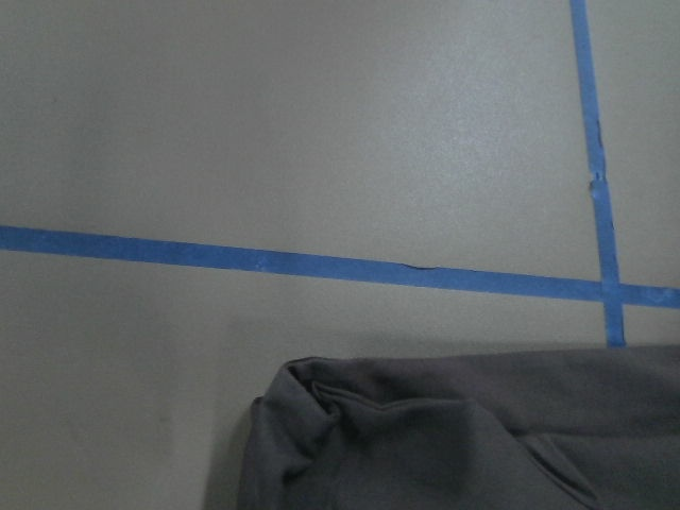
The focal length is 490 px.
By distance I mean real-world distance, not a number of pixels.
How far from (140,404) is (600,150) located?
9.96 inches

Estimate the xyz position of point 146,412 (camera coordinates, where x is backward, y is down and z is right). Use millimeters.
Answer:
(-194, 61, -76)

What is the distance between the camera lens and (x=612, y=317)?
235 mm

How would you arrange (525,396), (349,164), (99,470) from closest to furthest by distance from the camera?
(99,470) < (525,396) < (349,164)

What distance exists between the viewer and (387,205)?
23.3 cm

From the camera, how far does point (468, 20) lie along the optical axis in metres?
0.269

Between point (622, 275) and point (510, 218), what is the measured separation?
0.203 feet

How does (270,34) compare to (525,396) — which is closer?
(525,396)

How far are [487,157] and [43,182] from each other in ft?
0.677

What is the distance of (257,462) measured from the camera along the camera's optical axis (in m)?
0.189

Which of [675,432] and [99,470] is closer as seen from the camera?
[99,470]

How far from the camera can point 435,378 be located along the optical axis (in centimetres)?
20.7

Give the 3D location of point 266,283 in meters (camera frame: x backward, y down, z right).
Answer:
(-0.214, 0.011, -0.032)

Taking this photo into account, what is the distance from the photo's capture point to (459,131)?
25.0 centimetres

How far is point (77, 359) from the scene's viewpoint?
0.198 m

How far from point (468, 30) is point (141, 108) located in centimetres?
17.4

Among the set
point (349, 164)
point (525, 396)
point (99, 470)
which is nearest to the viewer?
point (99, 470)

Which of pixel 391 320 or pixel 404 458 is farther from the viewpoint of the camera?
pixel 391 320

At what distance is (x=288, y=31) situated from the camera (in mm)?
249

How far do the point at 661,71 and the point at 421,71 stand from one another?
5.71 inches

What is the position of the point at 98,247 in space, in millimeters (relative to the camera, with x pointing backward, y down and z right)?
(-210, -5, -103)

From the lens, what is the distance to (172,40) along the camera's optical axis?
0.240 metres

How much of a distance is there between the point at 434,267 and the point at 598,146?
0.117 m
